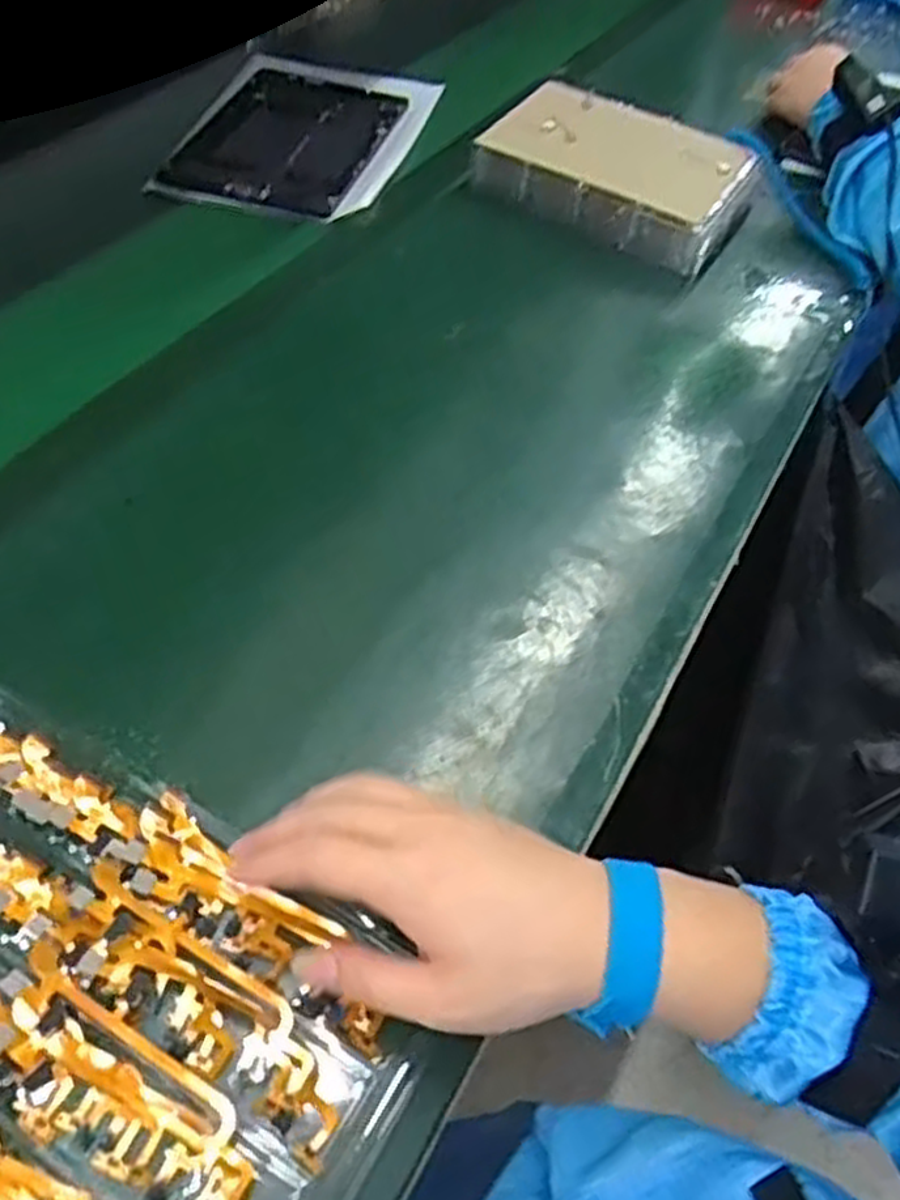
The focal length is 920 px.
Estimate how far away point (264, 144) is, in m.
0.862
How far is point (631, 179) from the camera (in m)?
0.793
